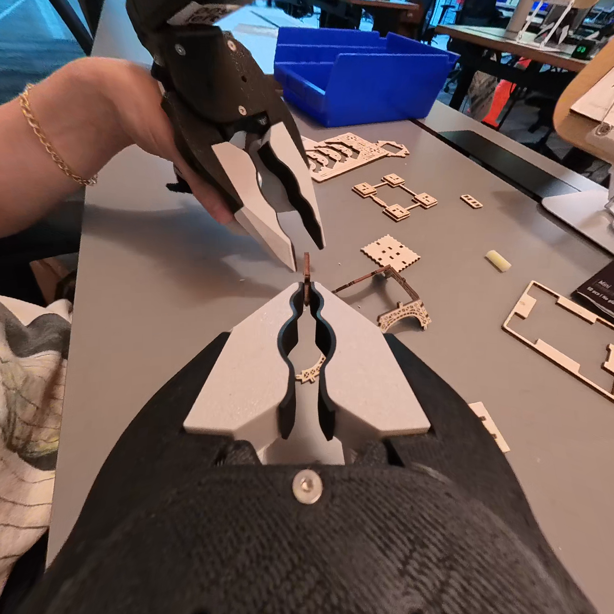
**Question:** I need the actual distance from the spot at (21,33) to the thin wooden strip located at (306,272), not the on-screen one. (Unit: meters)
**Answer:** 5.792m

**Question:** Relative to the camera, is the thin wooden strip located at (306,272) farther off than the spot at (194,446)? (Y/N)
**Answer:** Y

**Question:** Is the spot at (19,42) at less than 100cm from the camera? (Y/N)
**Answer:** N

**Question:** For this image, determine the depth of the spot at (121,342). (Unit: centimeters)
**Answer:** 18.8cm

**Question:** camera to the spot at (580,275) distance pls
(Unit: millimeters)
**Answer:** 288mm

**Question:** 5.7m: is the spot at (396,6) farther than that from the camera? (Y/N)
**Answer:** N

